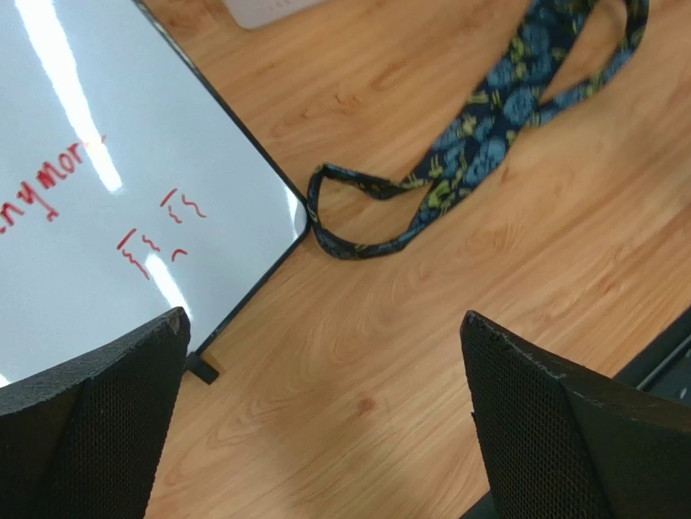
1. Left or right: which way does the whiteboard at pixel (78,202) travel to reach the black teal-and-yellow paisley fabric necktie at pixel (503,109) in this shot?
Right.
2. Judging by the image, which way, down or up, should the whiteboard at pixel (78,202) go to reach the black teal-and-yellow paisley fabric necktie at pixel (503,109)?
Up.
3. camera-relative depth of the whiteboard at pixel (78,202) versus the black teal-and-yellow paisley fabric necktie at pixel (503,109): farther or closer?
Closer.
